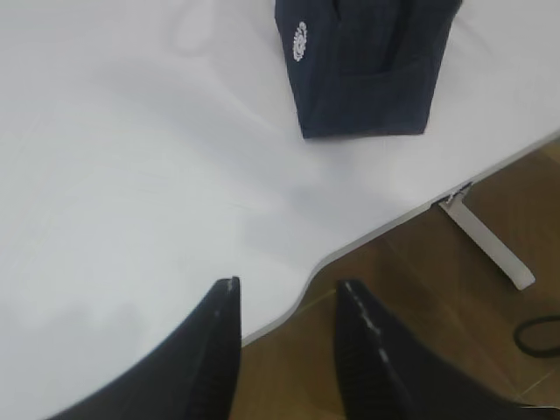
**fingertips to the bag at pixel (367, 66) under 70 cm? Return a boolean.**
true

